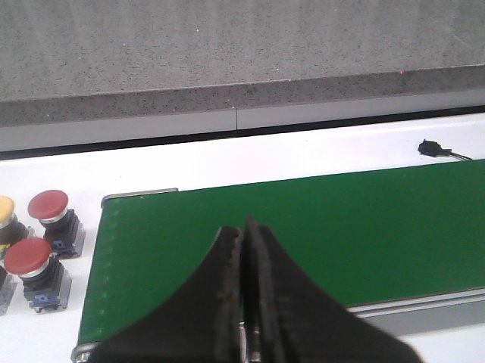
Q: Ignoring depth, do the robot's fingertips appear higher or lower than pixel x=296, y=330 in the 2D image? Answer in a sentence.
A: In the 2D image, the robot's fingertips appear higher than pixel x=296, y=330.
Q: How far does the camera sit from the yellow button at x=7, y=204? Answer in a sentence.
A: Its depth is about 38.1 centimeters.
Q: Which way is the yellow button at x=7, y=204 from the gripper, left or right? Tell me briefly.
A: Left for the yellow button at x=7, y=204.
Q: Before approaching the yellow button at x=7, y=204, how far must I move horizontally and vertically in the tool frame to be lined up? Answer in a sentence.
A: It's 23.4 centimeters to the left and 9.8 centimeters down in the gripper's frame.
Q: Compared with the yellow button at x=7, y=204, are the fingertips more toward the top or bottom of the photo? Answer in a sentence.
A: The fingertips are nearer the bottom of the photo than the yellow button at x=7, y=204.
